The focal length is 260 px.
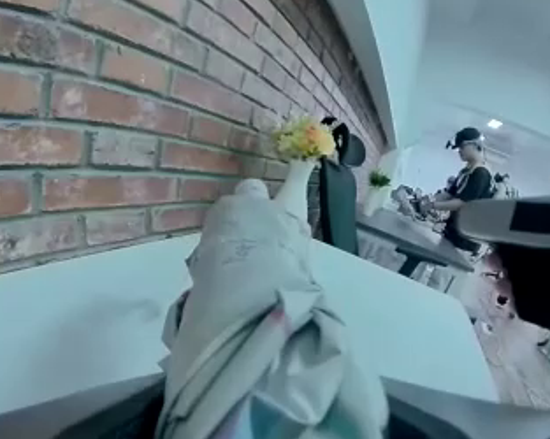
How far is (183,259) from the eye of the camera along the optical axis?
433 millimetres

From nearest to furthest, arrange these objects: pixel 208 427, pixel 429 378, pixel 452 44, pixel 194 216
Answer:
pixel 208 427
pixel 429 378
pixel 194 216
pixel 452 44

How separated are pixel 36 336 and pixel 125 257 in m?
0.200

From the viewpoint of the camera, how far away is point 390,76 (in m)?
1.238

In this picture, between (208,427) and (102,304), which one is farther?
(102,304)

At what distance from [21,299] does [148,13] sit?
405mm

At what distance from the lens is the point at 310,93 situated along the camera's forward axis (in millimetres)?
829

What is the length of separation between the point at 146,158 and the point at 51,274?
0.222m

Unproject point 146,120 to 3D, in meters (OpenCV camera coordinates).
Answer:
(-0.192, -0.155, 0.370)

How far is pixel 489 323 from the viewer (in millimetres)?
2618

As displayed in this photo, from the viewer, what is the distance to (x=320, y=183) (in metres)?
0.817

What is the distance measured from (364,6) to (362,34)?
170mm

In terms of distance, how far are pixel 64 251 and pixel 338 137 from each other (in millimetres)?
826

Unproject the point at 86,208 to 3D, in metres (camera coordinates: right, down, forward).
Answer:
(-0.263, -0.020, 0.324)

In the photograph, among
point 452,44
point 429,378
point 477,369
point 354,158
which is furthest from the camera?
point 452,44

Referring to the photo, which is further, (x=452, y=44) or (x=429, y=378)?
(x=452, y=44)

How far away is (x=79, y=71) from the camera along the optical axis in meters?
0.257

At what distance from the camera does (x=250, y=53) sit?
519 millimetres

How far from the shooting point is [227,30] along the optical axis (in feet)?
1.450

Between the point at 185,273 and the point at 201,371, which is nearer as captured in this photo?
the point at 201,371

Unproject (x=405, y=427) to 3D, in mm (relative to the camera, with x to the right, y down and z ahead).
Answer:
(40, 61, 62)

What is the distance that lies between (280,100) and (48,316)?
681 mm

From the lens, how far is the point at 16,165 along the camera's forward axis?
0.225 meters
